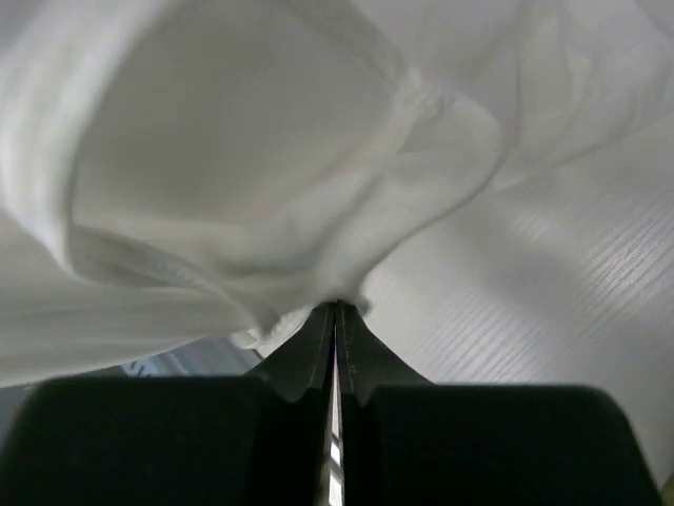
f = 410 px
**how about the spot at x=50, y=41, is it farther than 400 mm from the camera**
no

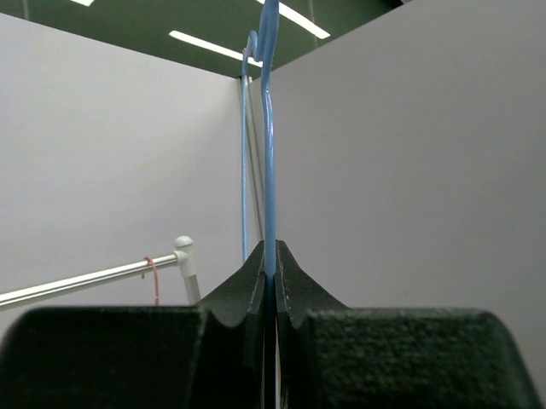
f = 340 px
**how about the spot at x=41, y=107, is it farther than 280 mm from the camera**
yes

